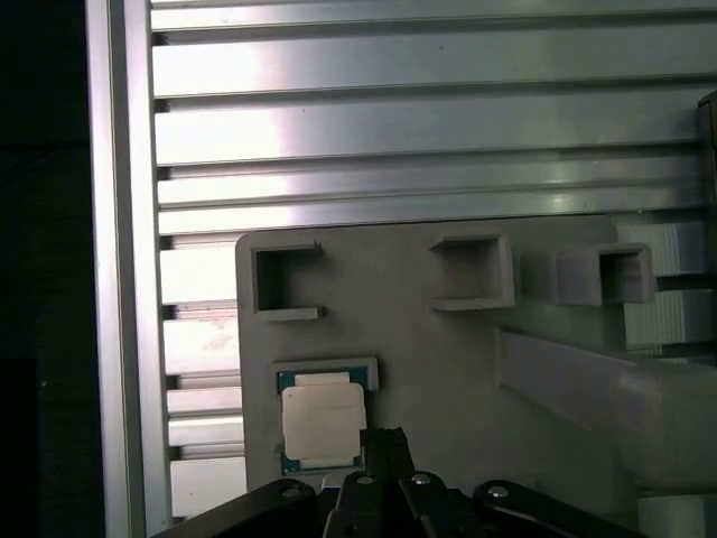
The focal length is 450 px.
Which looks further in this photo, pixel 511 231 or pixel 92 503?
pixel 92 503

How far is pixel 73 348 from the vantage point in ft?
3.503

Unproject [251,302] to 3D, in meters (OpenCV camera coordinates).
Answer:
(-0.049, 0.013, 0.208)

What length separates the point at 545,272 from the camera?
0.252 m

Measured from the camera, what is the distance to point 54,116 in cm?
108.0

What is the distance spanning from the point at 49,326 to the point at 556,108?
47.36 inches

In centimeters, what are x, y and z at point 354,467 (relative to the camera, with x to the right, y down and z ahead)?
(-0.1, 10.2, 23.3)

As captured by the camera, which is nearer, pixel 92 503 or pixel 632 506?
pixel 632 506

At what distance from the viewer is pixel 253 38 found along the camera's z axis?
0.850 ft

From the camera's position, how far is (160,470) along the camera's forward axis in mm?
249

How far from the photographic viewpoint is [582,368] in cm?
15.8

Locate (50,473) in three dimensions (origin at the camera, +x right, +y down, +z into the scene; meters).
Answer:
(-0.732, 0.480, 1.054)

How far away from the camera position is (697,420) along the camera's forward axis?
0.360ft

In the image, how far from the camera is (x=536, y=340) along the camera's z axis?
0.651 feet

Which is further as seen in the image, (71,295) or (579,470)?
(71,295)

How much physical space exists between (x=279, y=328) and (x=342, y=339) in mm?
35

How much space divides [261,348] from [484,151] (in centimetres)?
17.0

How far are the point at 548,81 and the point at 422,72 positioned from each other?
75 millimetres

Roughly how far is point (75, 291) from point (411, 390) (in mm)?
1093

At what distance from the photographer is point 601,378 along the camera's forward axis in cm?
14.2

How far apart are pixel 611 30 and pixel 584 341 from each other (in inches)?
7.29
